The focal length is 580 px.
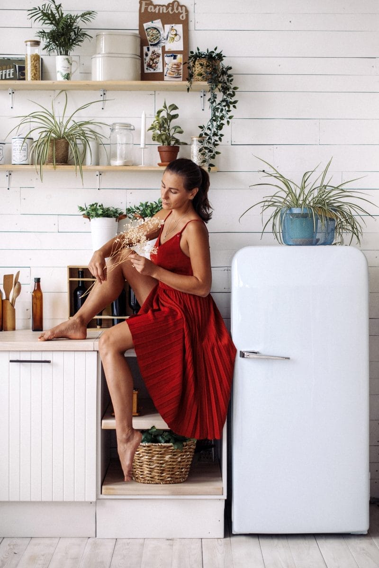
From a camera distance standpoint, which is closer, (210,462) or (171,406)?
(171,406)

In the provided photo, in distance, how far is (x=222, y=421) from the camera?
2348 millimetres

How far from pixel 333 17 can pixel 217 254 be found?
4.30 feet

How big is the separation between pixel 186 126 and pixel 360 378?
1465mm

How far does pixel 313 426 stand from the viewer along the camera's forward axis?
92.5 inches

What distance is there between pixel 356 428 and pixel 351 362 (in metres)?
0.27

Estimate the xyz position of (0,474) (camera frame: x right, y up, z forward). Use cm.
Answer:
(-79, -79, 239)

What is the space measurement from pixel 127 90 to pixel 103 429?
5.34 ft

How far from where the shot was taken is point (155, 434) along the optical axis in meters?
2.43

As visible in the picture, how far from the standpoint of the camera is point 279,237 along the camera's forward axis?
112 inches

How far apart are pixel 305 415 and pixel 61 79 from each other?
6.17 feet

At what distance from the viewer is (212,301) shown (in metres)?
2.54

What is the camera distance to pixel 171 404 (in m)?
2.29

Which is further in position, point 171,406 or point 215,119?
point 215,119

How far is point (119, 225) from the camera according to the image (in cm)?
286

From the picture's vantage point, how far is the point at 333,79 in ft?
9.44

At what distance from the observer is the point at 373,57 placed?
2865 mm

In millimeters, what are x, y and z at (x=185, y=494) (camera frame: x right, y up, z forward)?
(-15, -880, 2408)

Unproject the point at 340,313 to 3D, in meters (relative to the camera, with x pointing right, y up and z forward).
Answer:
(0.62, -0.12, 2.35)

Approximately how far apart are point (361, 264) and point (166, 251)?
819 millimetres

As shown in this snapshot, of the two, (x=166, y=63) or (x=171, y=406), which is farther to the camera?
(x=166, y=63)
